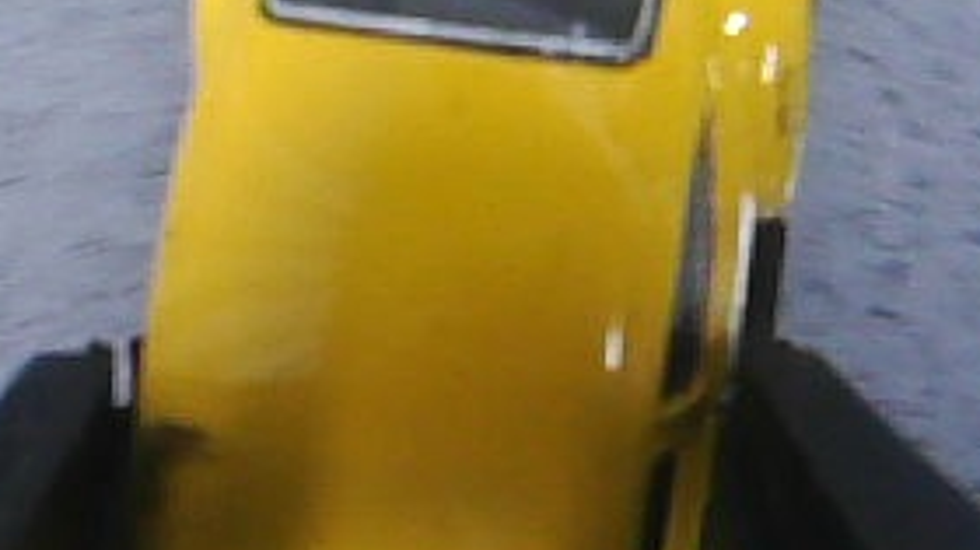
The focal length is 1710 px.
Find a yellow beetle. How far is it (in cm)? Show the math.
Position in the image: (505, 5)
Edges: (150, 329), (719, 399)
Span in the image = sqrt((719 - 150)^2 + (399 - 329)^2) = 573 px
True span: about 3.8 cm
Depth = focal length * true span / span in the image = 1710 * 3.8 / 573 = 11.3 cm
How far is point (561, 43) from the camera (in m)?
0.109
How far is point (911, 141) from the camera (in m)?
0.222
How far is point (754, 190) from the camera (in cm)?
11.5
